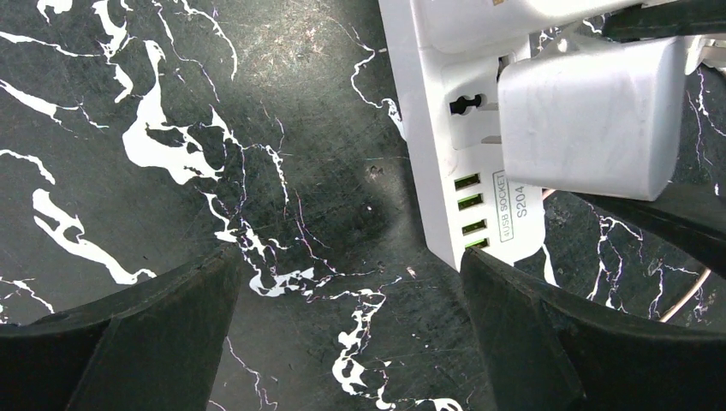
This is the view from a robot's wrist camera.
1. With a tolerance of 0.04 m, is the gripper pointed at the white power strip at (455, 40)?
Nope
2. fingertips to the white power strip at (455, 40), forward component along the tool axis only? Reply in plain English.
In the gripper's forward direction, the gap from the tips to the white power strip at (455, 40) measures 3.9 cm.
